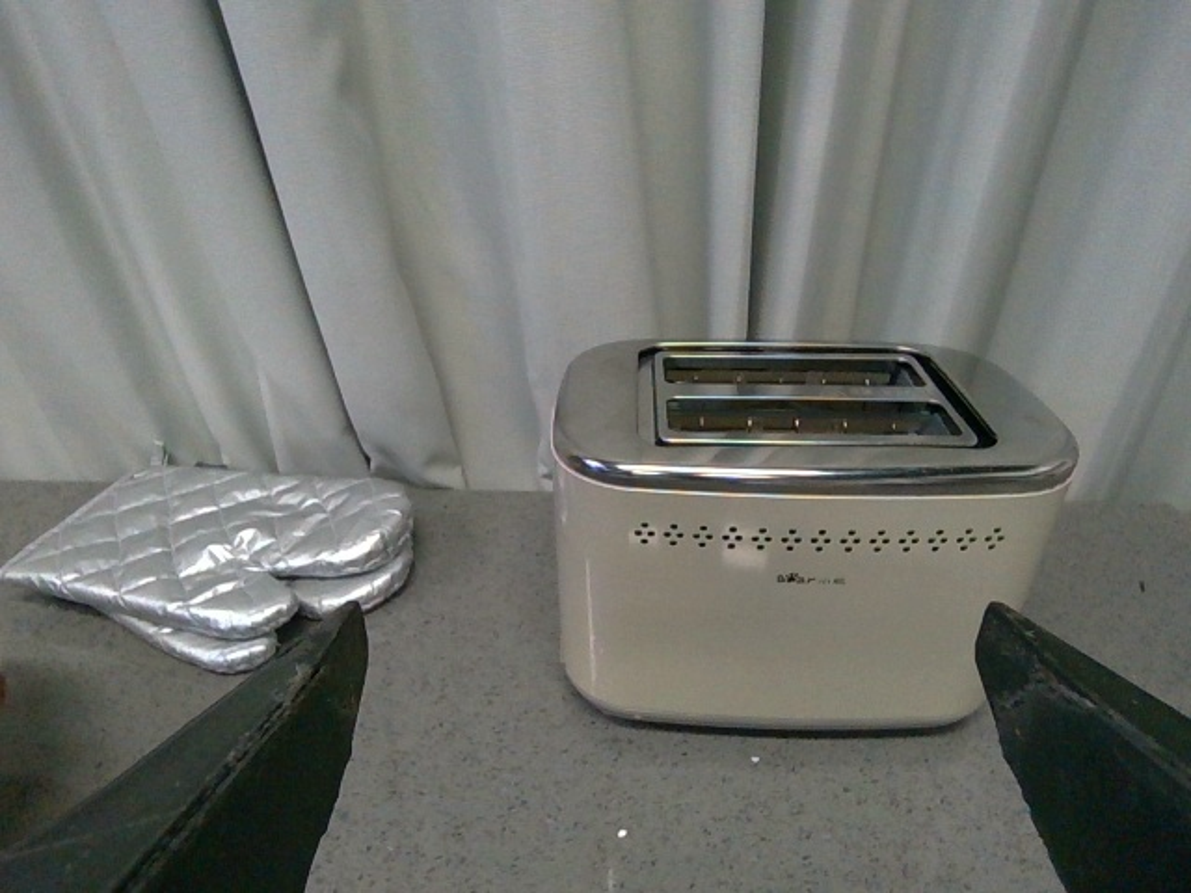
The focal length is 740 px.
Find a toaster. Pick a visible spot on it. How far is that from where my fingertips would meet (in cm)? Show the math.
Where the fingertips would meet: at (654, 621), depth ≈ 10.0 cm
Toaster: at (810, 560), depth ≈ 34.2 cm
Ahead = object depth - fingertip depth = 34.2 - 10.0 = 24.2 cm
Right of the fingertips ≈ 9.1 cm
Down from the fingertips ≈ 2.6 cm
Straight-line distance = √(ahead² + right² + down²) = √(24.2² + 9.1² + 2.6²) = 26.0 cm
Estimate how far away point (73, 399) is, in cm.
60.8
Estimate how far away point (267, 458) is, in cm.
63.7
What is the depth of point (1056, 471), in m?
0.326
